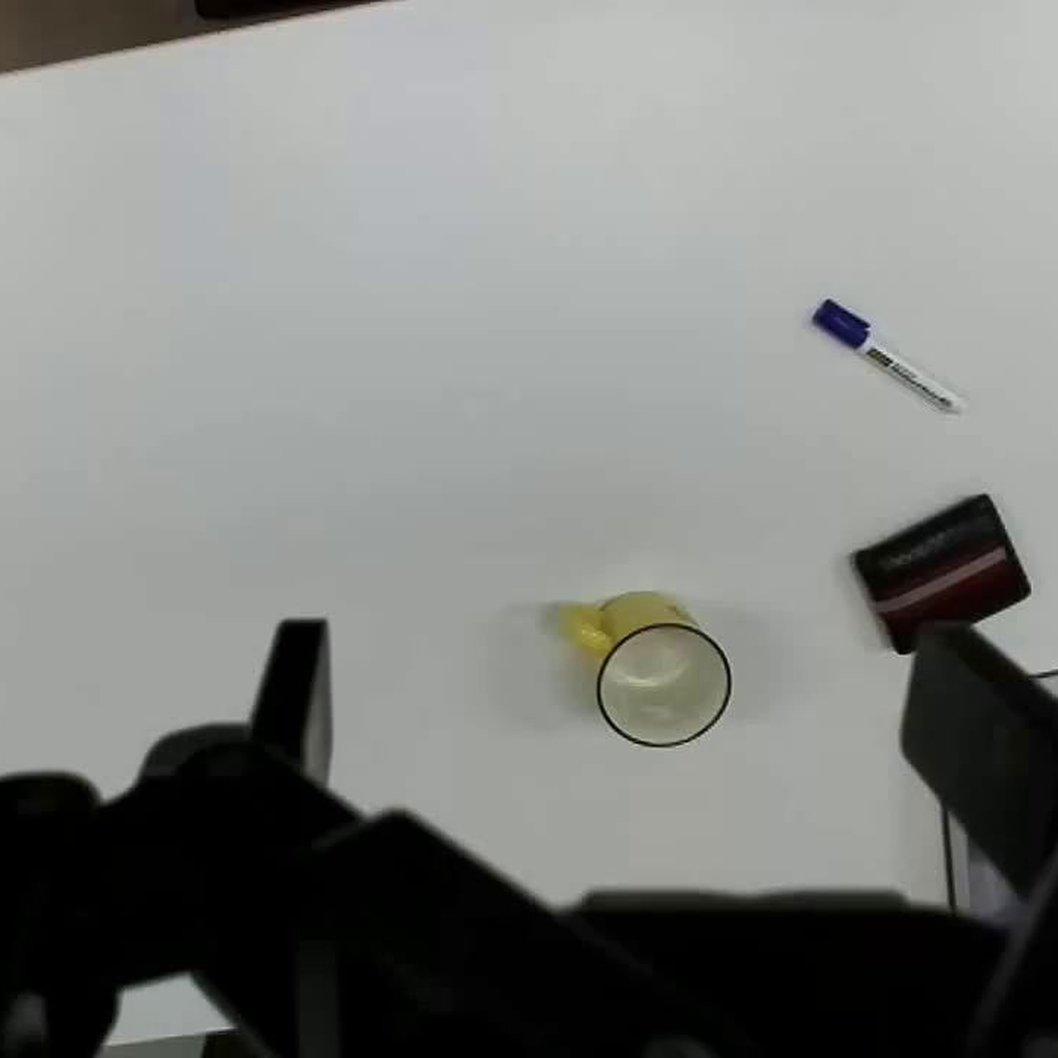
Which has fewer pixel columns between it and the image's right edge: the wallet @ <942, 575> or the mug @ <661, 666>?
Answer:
the wallet
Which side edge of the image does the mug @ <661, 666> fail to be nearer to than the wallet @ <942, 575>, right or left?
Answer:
right
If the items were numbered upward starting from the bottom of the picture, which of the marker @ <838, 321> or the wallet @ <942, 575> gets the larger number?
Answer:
the marker
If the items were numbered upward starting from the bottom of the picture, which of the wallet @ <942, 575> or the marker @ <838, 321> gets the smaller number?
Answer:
the wallet
